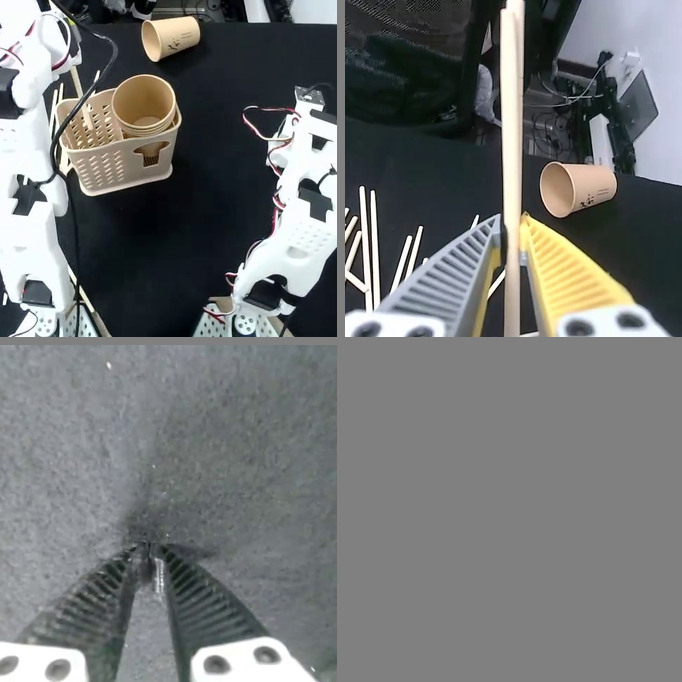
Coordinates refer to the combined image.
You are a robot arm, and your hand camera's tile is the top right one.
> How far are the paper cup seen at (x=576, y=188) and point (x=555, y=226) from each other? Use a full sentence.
Measured point to point, the paper cup seen at (x=576, y=188) and point (x=555, y=226) are 0.069 m apart.
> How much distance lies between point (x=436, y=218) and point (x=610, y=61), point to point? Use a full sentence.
Measured in 3D, the distance from point (x=436, y=218) to point (x=610, y=61) is 1.372 m.
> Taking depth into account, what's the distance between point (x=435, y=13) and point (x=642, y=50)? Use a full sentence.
The real-world distance between point (x=435, y=13) and point (x=642, y=50) is approximately 0.971 m.
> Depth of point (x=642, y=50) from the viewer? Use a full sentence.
The camera sees point (x=642, y=50) at a depth of 1.262 m.
